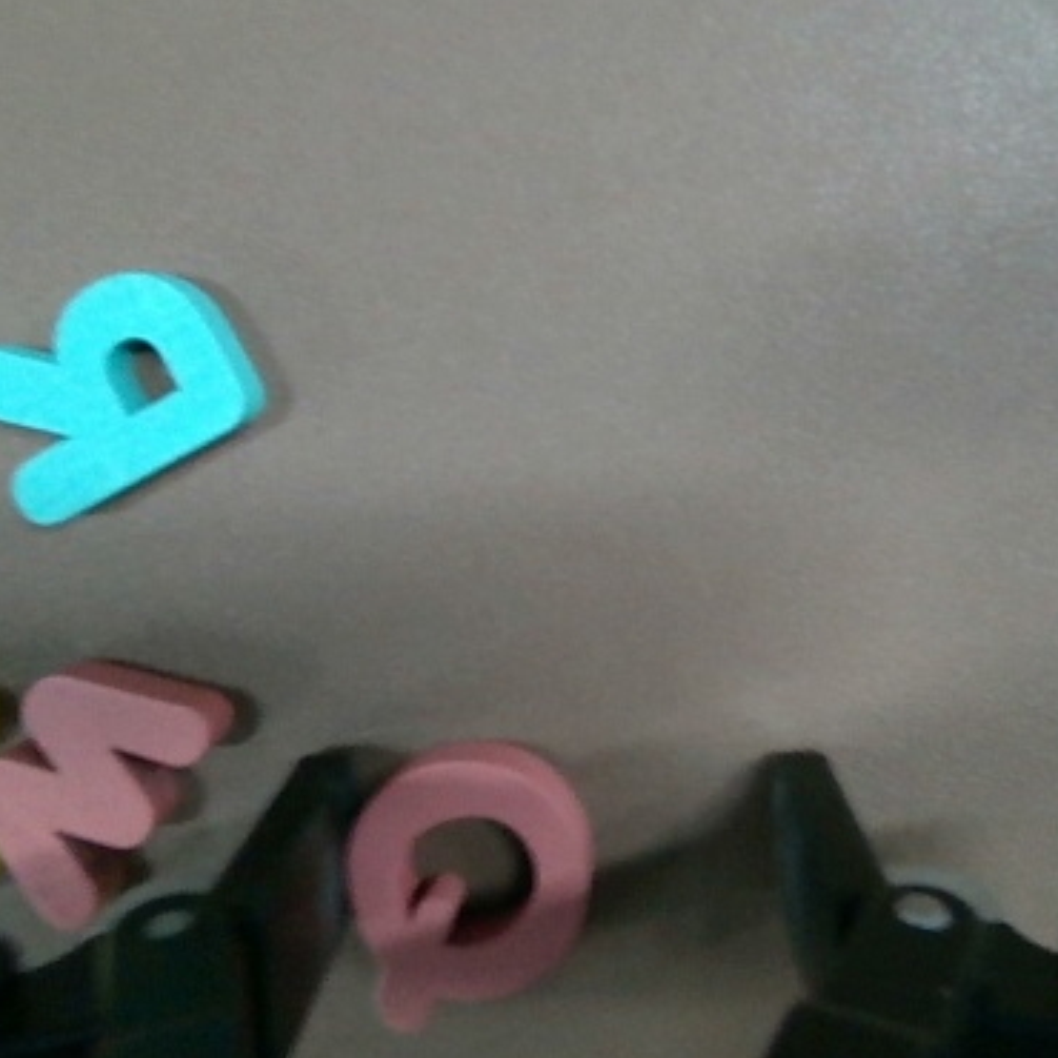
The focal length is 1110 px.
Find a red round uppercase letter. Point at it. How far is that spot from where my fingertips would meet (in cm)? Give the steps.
Where the fingertips would meet: at (566, 790), depth ~ 16.4 cm
Red round uppercase letter: at (433, 956), depth ~ 14.5 cm
Forward = object depth - fingertip depth = 14.5 - 16.4 = -1.9 cm
Right of the fingertips ~ -1.6 cm
Down from the fingertips ~ 1.5 cm
Total distance = sqrt(forward**2 + right**2 + down**2) = sqrt((-1.9)**2 + (-1.6)**2 + 1.5**2) = 2.9 cm
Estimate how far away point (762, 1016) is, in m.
0.151
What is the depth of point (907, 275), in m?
0.146
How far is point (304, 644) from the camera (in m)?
0.151
